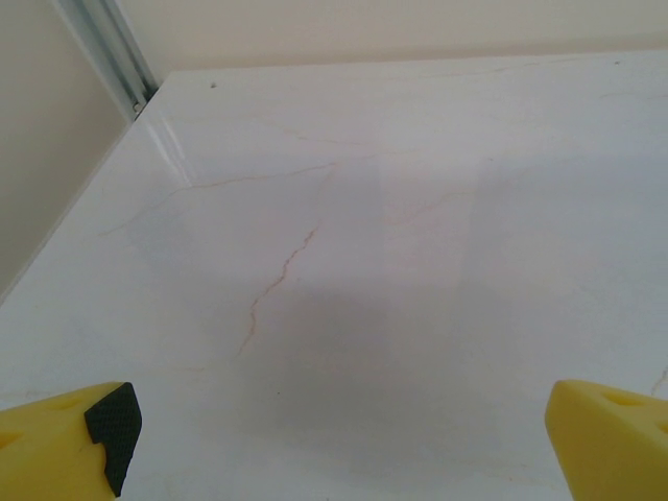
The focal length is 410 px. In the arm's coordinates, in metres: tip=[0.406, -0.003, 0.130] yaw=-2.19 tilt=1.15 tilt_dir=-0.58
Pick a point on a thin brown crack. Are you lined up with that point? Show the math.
Thin brown crack: at (275, 284)
Where the gripper would land if it went straight down: (369, 493)
Offset right in the image ≈ -0.053 m
Offset up in the image ≈ 0.116 m
Image right, in the arm's axes = (cos(yaw), sin(yaw)) = (cos(-2.19), sin(-2.19)) = (-0.580, -0.814)
Image up, in the arm's axes = (-sin(yaw), cos(yaw)) = (0.814, -0.580)
Move = offset right × image right + offset up × image up = -0.053 × (-0.580, -0.814) + 0.116 × (0.814, -0.580) = (0.125, -0.024) m
New position = tip + move = (0.406, -0.003) + (0.125, -0.024) = (0.531, -0.027) m
Distance to move = √(0.125² + (-0.024)²) = 0.127 m
Lined up (within 0.02 m)? 0.127 ≥ 0.02, so no
